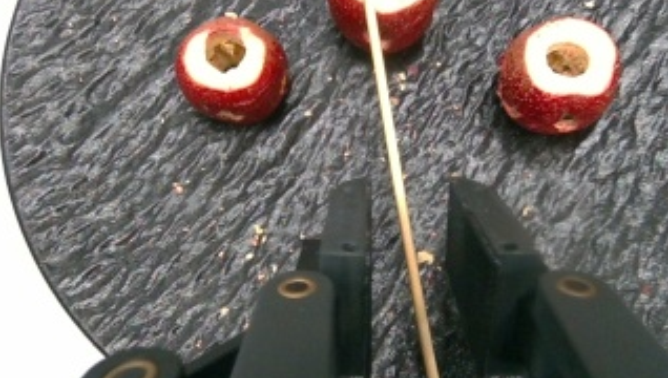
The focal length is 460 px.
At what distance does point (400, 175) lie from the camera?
0.412ft

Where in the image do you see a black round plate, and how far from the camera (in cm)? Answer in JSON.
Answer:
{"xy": [110, 148], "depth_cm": 12.9}

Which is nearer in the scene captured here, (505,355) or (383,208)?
(505,355)

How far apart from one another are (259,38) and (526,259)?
0.290ft

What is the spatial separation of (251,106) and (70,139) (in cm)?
5.0

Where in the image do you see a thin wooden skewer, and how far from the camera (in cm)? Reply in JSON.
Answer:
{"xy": [395, 177], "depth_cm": 12.5}

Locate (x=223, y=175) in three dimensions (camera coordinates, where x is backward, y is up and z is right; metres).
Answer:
(-0.130, 0.004, -0.031)

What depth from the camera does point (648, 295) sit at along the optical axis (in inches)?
4.18

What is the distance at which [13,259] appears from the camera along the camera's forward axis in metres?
0.141

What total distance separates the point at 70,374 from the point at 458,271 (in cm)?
11.3

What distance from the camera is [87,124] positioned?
0.425 feet

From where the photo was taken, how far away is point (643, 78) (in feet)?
0.408

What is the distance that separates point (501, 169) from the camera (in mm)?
126

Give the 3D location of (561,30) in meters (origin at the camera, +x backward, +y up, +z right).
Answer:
(-0.115, 0.041, 0.060)

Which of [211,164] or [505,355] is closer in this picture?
[505,355]

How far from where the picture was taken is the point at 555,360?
60mm

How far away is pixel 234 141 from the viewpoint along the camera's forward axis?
133 mm
